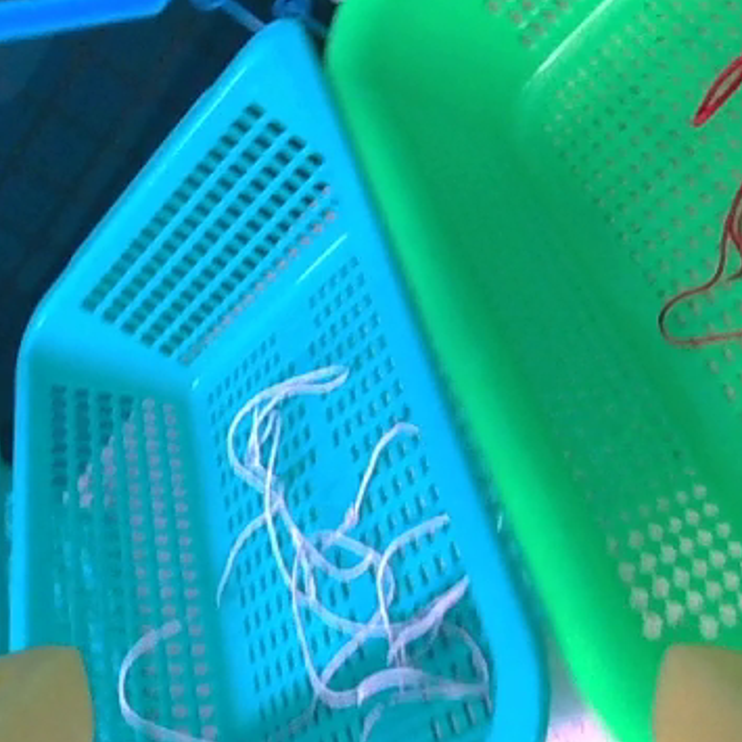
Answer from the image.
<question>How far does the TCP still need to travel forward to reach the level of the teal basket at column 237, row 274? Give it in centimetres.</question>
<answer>38.9 centimetres.</answer>
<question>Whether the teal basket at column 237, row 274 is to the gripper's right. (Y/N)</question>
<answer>N.</answer>
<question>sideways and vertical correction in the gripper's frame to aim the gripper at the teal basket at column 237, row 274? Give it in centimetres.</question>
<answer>Left by 7.4 centimetres, then down by 8.3 centimetres.</answer>
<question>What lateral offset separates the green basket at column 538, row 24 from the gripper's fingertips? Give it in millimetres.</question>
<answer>Right by 81 millimetres.</answer>
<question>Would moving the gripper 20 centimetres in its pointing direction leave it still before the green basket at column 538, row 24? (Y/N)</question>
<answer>Y.</answer>
